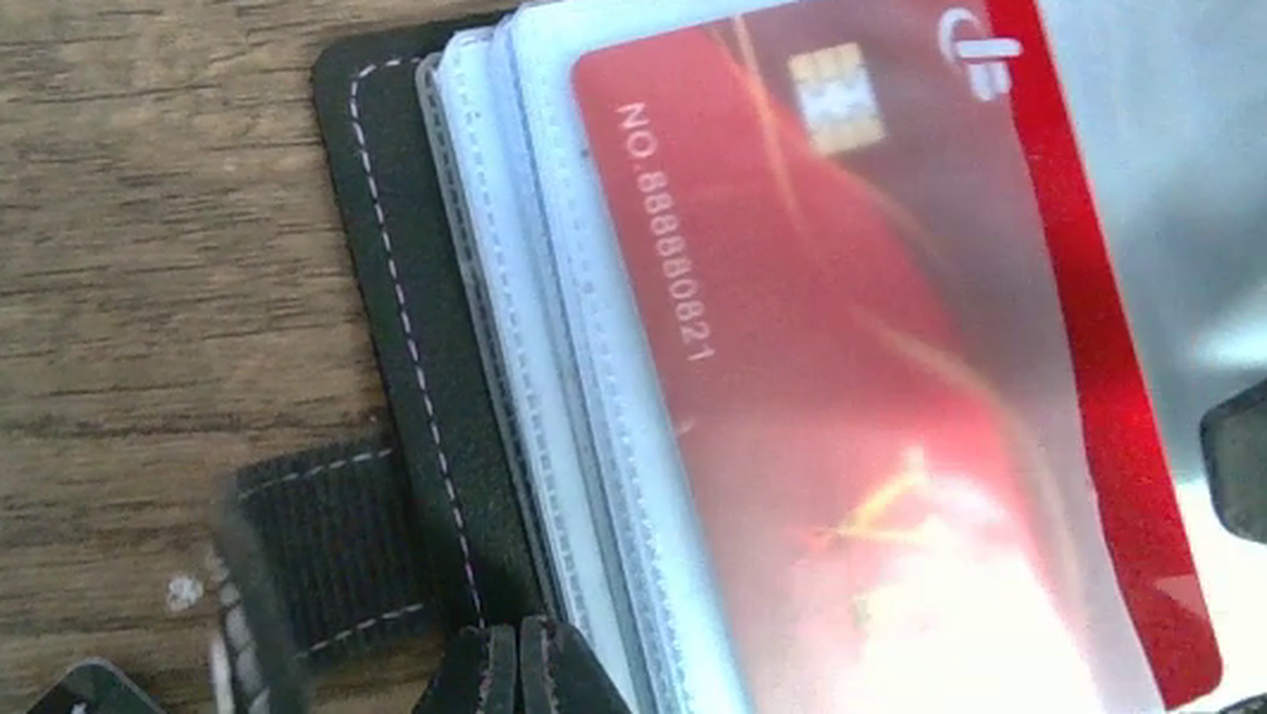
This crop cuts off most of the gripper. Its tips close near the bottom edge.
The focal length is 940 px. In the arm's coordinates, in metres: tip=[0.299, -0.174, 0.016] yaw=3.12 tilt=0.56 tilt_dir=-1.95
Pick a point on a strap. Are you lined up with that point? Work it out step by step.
Strap: pixel (325, 548)
Spot straight below the gripper: (507, 666)
Gap right in the picture ≈ -0.019 m
Gap up in the picture ≈ 0.014 m
Picture right, in the arm's axes = (cos(yaw), sin(yaw)) = (cos(3.12), sin(3.12)) = (-1.000, 0.022)
Picture up, in the arm's axes = (-sin(yaw), cos(yaw)) = (-0.022, -1.000)
Move = gap right · picture right + gap up · picture up = -0.019 · (-1.000, 0.022) + 0.014 · (-0.022, -1.000) = (0.019, -0.014) m
Target = tip + move = (0.299, -0.174) + (0.019, -0.014) = (0.318, -0.188) m
Distance to move = √(0.019² + (-0.014)²) = 0.024 m
Lined up (within 0.02 m)? 0.024 ≥ 0.02, so no
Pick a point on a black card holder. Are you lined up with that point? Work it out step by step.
Black card holder: pixel (390, 290)
Spot straight below the gripper: (507, 666)
Gap right in the picture ≈ -0.013 m
Gap up in the picture ≈ 0.041 m
Picture right, in the arm's axes = (cos(yaw), sin(yaw)) = (cos(3.12), sin(3.12)) = (-1.000, 0.022)
Picture up, in the arm's axes = (-sin(yaw), cos(yaw)) = (-0.022, -1.000)
Move = gap right · picture right + gap up · picture up = -0.013 · (-1.000, 0.022) + 0.041 · (-0.022, -1.000) = (0.012, -0.041) m
Target = tip + move = (0.299, -0.174) + (0.012, -0.041) = (0.311, -0.215) m
Distance to move = √(0.012² + (-0.041)²) = 0.043 m
Lined up (within 0.02 m)? 0.043 ≥ 0.02, so no
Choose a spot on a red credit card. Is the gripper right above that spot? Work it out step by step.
Red credit card: pixel (862, 404)
Spot straight below the gripper: (507, 666)
Gap right in the picture ≈ 0.034 m
Gap up in the picture ≈ 0.028 m
Picture right, in the arm's axes = (cos(yaw), sin(yaw)) = (cos(3.12), sin(3.12)) = (-1.000, 0.022)
Picture up, in the arm's axes = (-sin(yaw), cos(yaw)) = (-0.022, -1.000)
Move = gap right · picture right + gap up · picture up = 0.034 · (-1.000, 0.022) + 0.028 · (-0.022, -1.000) = (-0.035, -0.027) m
Target = tip + move = (0.299, -0.174) + (-0.035, -0.027) = (0.264, -0.201) m
Distance to move = √((-0.035)² + (-0.027)²) = 0.044 m
Lined up (within 0.02 m)? 0.044 ≥ 0.02, so no
